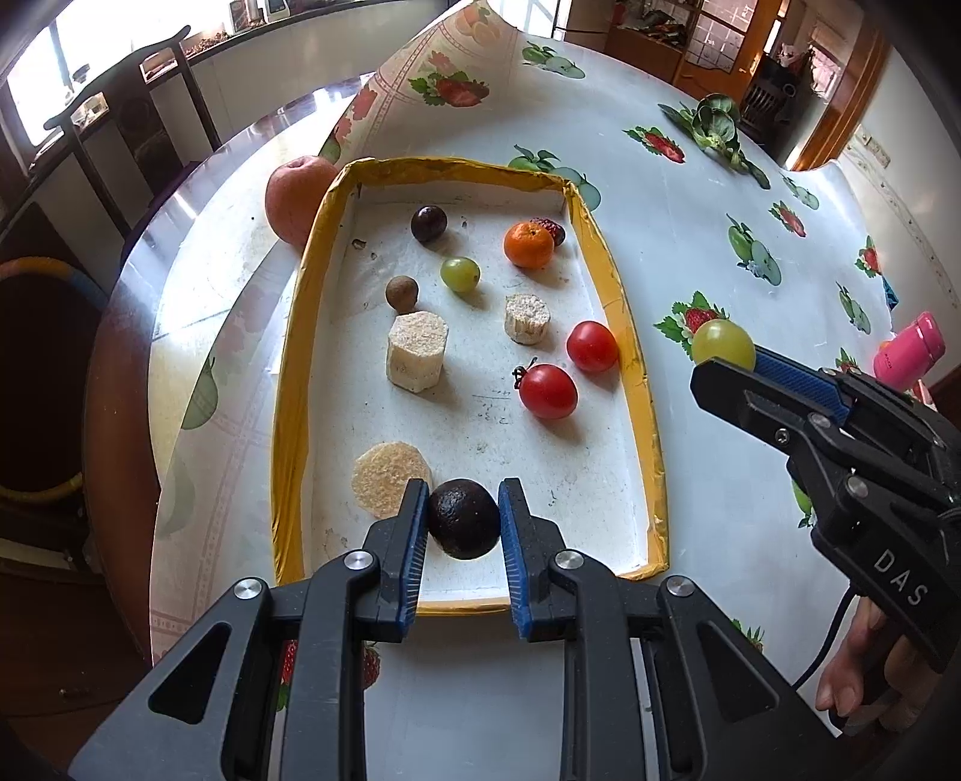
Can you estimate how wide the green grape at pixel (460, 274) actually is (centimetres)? 2.8 centimetres
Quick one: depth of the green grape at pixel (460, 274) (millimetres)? 233 millimetres
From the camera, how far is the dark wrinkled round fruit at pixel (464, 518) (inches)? 4.3 inches
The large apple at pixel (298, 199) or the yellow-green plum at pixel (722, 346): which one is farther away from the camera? the large apple
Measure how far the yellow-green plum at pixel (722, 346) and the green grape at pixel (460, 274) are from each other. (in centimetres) 17.1 centimetres
